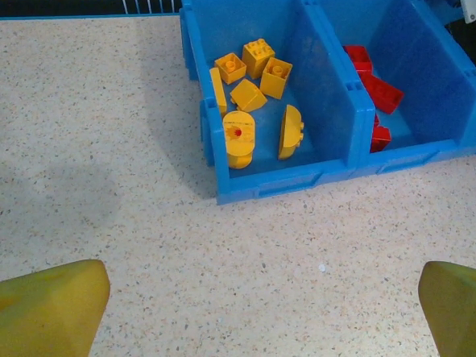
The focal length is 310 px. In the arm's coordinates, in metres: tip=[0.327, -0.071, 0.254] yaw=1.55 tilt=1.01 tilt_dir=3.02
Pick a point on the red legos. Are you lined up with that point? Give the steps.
Red legos: pixel (382, 95)
Going straight down, the gripper lands at: (222, 325)
Gap right in the image ≈ 0.208 m
Gap up in the image ≈ 0.295 m
Image right, in the arm's axes = (cos(yaw), sin(yaw)) = (cos(1.55), sin(1.55)) = (0.021, 1.000)
Image up, in the arm's axes = (-sin(yaw), cos(yaw)) = (-1.000, 0.021)
Move = gap right * image right + gap up * image up = 0.208 * (0.021, 1.000) + 0.295 * (-1.000, 0.021) = (-0.291, 0.214) m
New position = tip + move = (0.327, -0.071) + (-0.291, 0.214) = (0.036, 0.143) m
Length of the move = sqrt((-0.291)^2 + 0.214^2) = 0.361 m
Lined up (within 0.02 m)? 0.361 >= 0.02, so no
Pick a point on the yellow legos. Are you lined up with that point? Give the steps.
Yellow legos: pixel (275, 78)
Going straight down, the gripper lands at: (222, 325)
Gap right in the image ≈ 0.048 m
Gap up in the image ≈ 0.286 m
Image right, in the arm's axes = (cos(yaw), sin(yaw)) = (cos(1.55), sin(1.55)) = (0.021, 1.000)
Image up, in the arm's axes = (-sin(yaw), cos(yaw)) = (-1.000, 0.021)
Move = gap right * image right + gap up * image up = 0.048 * (0.021, 1.000) + 0.286 * (-1.000, 0.021) = (-0.285, 0.054) m
New position = tip + move = (0.327, -0.071) + (-0.285, 0.054) = (0.042, -0.017) m
Length of the move = sqrt((-0.285)^2 + 0.054^2) = 0.290 m
Lined up (within 0.02 m)? 0.290 >= 0.02, so no
